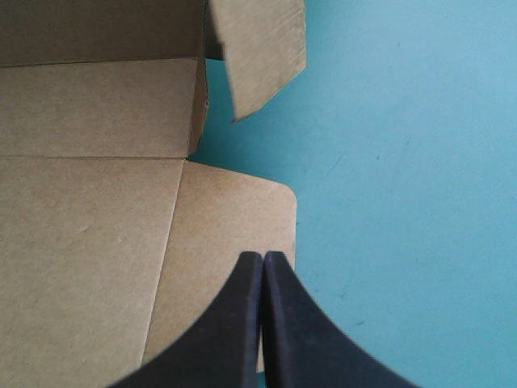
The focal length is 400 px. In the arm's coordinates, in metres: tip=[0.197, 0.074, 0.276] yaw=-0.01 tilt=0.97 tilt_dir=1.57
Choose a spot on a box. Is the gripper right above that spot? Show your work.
Box: at (124, 234)
Spot straight below the gripper: (257, 379)
Error right in the image ≈ -0.103 m
Error up in the image ≈ 0.092 m
Image right, in the arm's axes = (cos(yaw), sin(yaw)) = (cos(-0.01), sin(-0.01)) = (1.000, -0.010)
Image up, in the arm's axes = (-sin(yaw), cos(yaw)) = (0.010, 1.000)
Move = error right · image right + error up · image up = -0.103 · (1.000, -0.010) + 0.092 · (0.010, 1.000) = (-0.102, 0.093) m
Goal = tip + move = (0.197, 0.074) + (-0.102, 0.093) = (0.095, 0.167) m
Distance to move = √((-0.102)² + 0.093²) = 0.138 m
Lined up (within 0.02 m)? 0.138 ≥ 0.02, so no
